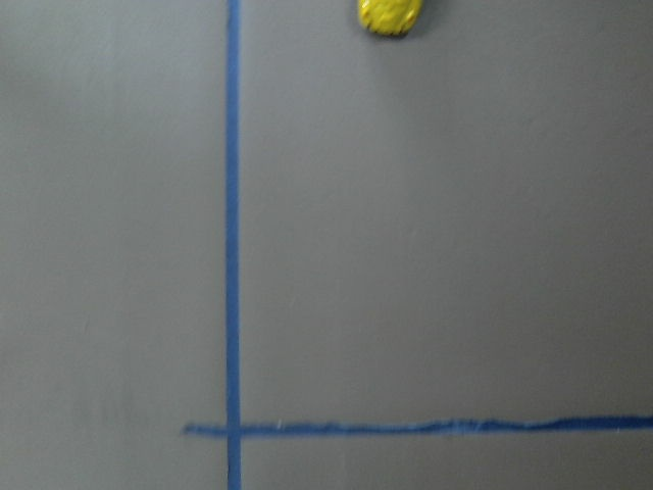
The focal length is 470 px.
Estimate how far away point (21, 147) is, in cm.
36.3
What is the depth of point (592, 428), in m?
0.34
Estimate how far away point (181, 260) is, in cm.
35.7
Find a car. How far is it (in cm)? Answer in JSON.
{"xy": [386, 17], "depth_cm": 34.7}
